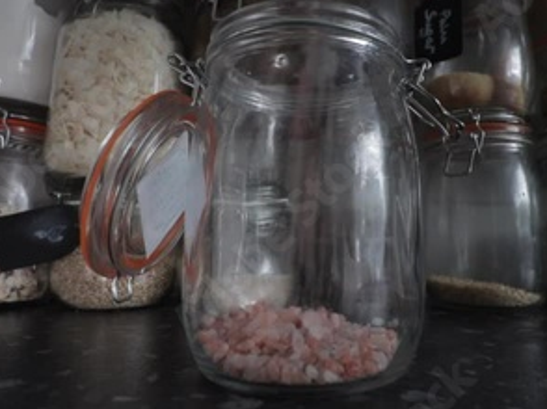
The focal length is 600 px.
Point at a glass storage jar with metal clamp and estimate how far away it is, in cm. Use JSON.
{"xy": [482, 214], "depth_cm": 49.1}
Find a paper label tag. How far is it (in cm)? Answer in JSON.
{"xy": [164, 194], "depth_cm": 29.6}
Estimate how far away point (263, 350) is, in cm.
26.4
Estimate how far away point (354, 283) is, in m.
0.329
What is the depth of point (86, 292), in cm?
45.6
